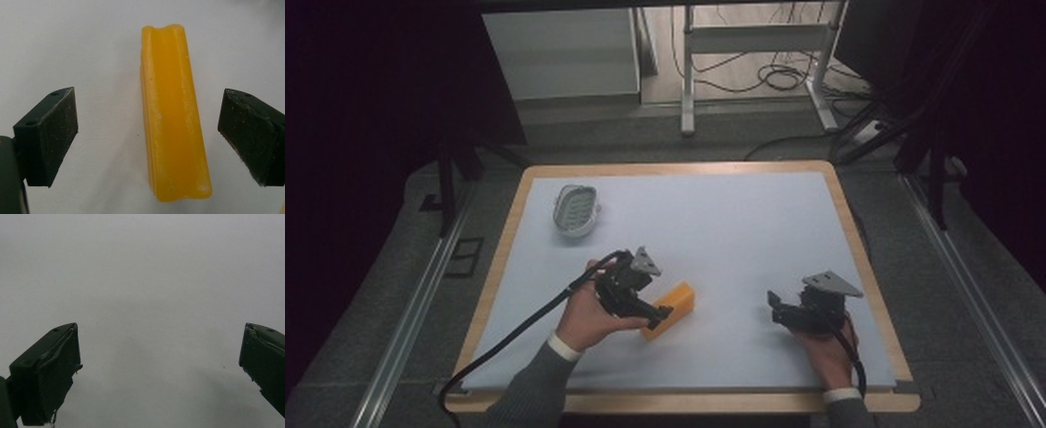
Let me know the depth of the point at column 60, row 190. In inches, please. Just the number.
6.6
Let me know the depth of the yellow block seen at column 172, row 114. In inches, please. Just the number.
4.7
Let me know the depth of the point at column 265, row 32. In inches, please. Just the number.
8.6
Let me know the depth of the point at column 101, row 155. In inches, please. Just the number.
7.0
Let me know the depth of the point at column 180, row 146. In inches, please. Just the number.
4.4
